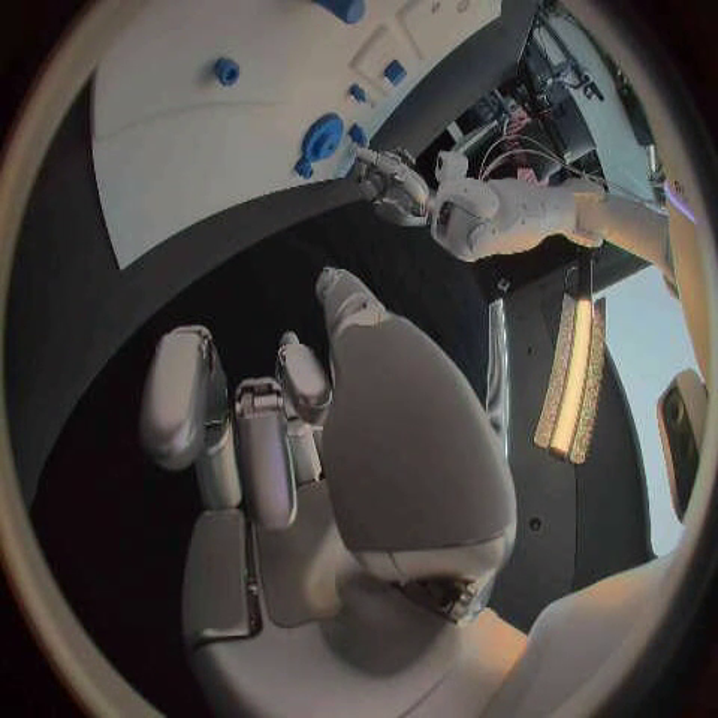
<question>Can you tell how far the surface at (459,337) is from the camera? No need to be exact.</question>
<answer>~1.7 meters</answer>
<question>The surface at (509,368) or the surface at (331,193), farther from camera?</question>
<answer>the surface at (509,368)</answer>
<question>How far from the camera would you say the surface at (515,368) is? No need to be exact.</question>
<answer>~1.8 meters</answer>
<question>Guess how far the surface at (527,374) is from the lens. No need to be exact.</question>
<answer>~1.6 meters</answer>
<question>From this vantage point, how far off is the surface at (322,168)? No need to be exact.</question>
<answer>~0.3 meters</answer>
